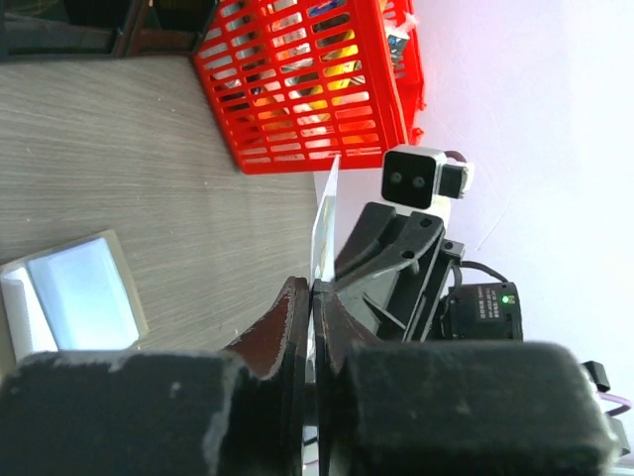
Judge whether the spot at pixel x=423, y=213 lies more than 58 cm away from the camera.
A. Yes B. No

B

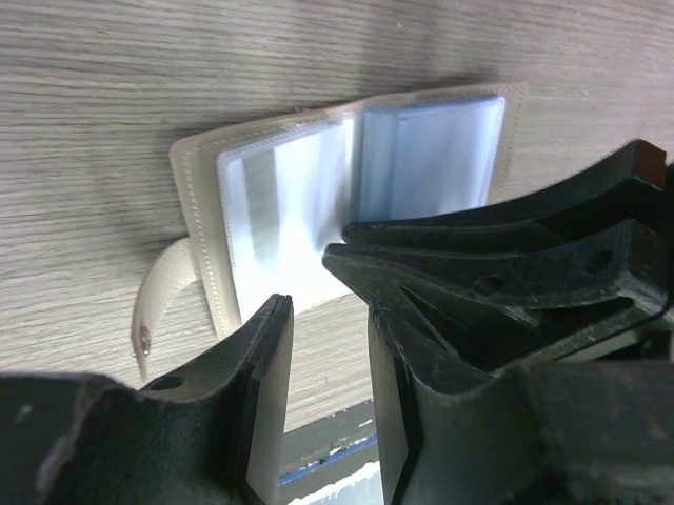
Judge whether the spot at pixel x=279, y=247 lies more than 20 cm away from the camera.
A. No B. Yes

A

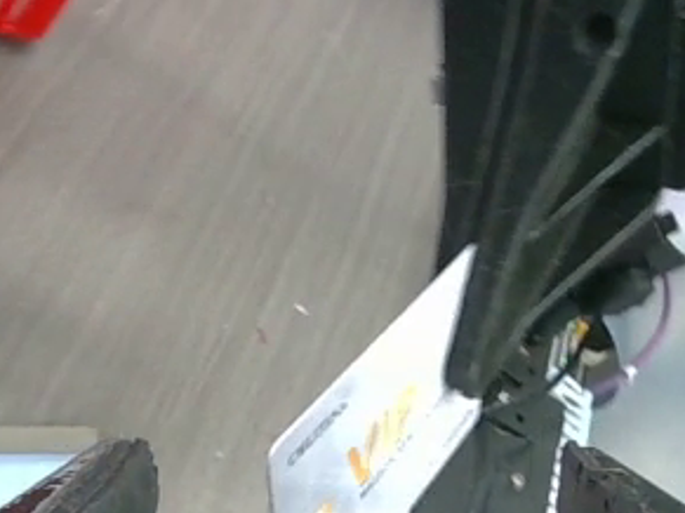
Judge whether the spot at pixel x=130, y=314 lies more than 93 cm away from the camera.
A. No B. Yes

A

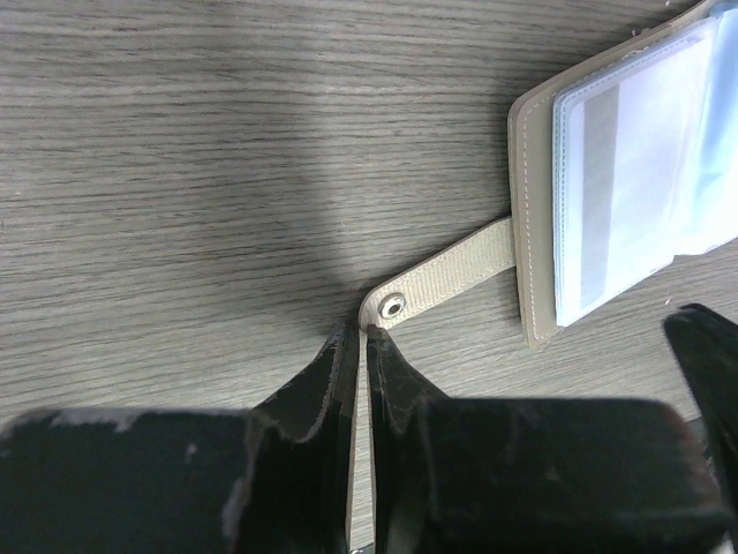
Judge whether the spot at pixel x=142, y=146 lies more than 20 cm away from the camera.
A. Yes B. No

B

